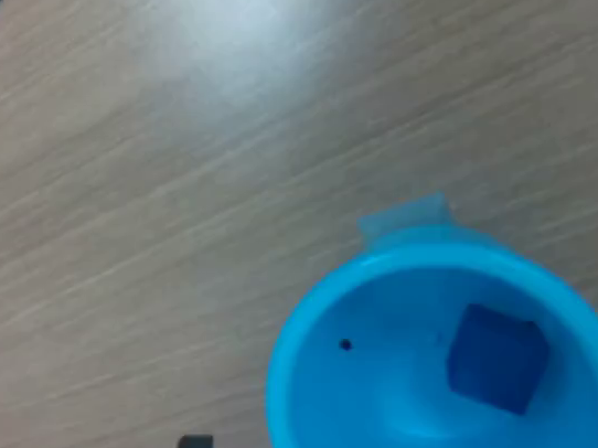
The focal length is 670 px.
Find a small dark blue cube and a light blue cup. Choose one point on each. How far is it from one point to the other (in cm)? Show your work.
Small dark blue cube: at (500, 352), depth ≈ 22.6 cm
Light blue cup: at (362, 405), depth ≈ 26.3 cm
Offset in the image plane ≈ 4.9 cm
Depth offset = 26.3 − 22.6 = 3.7 cm
Total distance = √(offset in the image plane² + depth offset²) = √(4.9² + 3.7²) = 6.1 cm
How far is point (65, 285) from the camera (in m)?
0.294
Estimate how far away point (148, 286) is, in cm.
28.5
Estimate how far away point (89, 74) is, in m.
0.273
